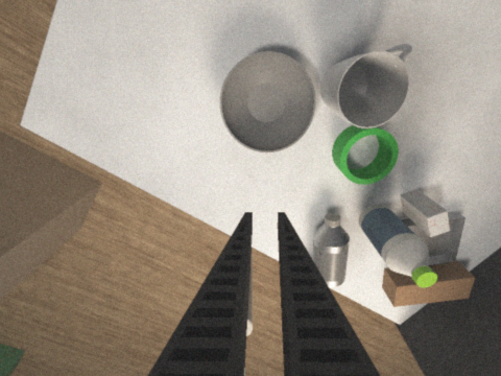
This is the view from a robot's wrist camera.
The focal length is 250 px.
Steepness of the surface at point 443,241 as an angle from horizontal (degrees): 0
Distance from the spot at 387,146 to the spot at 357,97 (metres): 0.10
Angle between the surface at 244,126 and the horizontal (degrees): 42
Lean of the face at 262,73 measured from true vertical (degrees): 52
